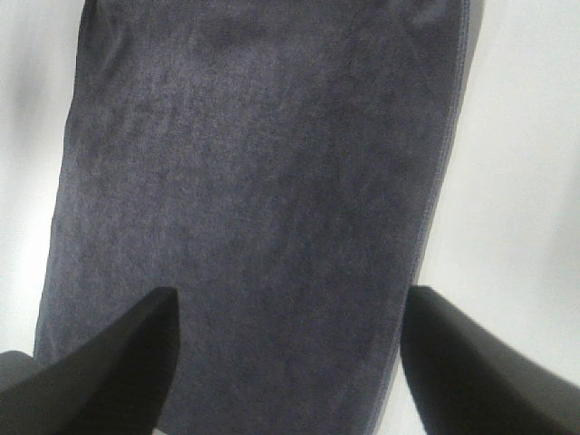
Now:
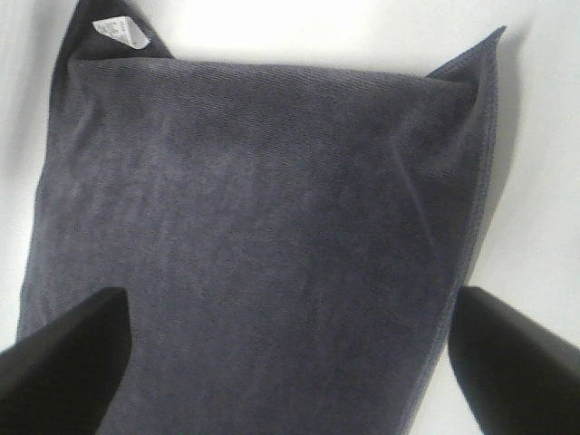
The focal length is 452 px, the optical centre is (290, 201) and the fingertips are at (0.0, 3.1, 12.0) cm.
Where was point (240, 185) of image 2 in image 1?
[263, 77]
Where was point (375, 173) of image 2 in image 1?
[378, 41]
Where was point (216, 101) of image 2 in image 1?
[238, 5]
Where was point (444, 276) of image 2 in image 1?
[441, 108]
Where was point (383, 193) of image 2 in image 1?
[386, 56]
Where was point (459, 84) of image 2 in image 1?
out of view
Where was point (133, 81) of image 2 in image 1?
[162, 1]
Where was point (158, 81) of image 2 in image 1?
out of view
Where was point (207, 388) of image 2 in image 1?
[244, 263]
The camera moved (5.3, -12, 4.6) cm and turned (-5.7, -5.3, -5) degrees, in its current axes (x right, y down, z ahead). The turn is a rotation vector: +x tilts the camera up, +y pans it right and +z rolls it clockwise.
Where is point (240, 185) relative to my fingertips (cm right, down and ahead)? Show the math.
Match in image 1: (263, 77)
Lens distortion: small
Corrected for the turn = (263, 77) rotated by (5.7, 5.3, 5) degrees = (318, 27)
Disparity in y = 27 - 185 = -158 px
Pixels from centre = 27 - 201 = -174 px
Depth = (focal length · move down - pixels from centre · move ahead) / disparity = (452 · (-12) - (-174) · 4.6) / (-158) = (-5424 - (-800.4)) / (-158) = -4623.6 / (-158) = 29.3 cm
Right of the camera = (x - centre x) · depth / focal length = (240 - 290) · 29.3 / 452 = -3.2 cm
Down from the camera = (y - centre y) · depth / focal length = (185 - 201) · 29.3 / 452 = -1.0 cm
Offset = (right, down, depth) - fingertips = (-3.2, -1.0, 29.3) - (0.0, 3.1, 12.0) = (-3.2, -4.1, 17.3) cm
Is that point where the fingertips would close? no
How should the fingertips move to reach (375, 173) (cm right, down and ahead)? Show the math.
Match in image 1: (378, 41)
Lens distortion: small
Corrected for the turn = (378, 41) rotated by (5.7, 5.3, 5) degrees = (444, -5)
Disparity in y = -5 - 173 = -178 px
Pixels from centre = -5 - 201 = -206 px
Depth = (focal length · move down - pixels from centre · move ahead) / disparity = (452 · (-12) - (-206) · 4.6) / (-178) = (-5424 - (-947.6)) / (-178) = -4476.4 / (-178) = 25.1 cm
Right of the camera = (x - centre x) · depth / focal length = (375 - 290) · 25.1 / 452 = 4.7 cm
Down from the camera = (y - centre y) · depth / focal length = (173 - 201) · 25.1 / 452 = -1.6 cm
Offset = (right, down, depth) - fingertips = (4.7, -1.6, 25.1) - (0.0, 3.1, 12.0) = (4.7, -4.7, 13.1) cm
Is that point where the fingertips would close? no
